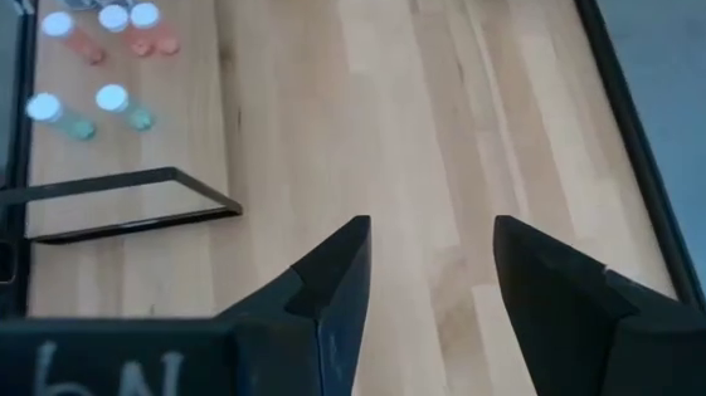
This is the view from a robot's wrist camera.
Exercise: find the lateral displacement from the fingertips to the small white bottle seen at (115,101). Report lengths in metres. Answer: 0.271 m to the left
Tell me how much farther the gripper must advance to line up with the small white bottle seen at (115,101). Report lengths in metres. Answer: around 0.282 m
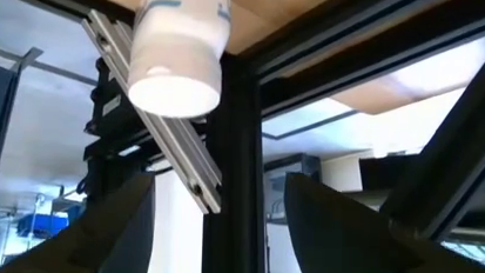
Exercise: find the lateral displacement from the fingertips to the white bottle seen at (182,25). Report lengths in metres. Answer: 0.014 m to the left
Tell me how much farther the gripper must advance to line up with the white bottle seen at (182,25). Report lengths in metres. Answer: around 0.057 m
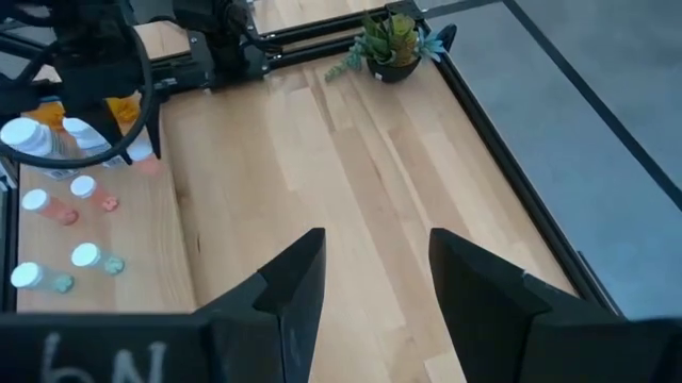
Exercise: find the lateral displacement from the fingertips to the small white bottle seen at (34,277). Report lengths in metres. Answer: 0.336 m to the left
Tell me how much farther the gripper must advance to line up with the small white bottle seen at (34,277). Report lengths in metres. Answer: around 0.208 m
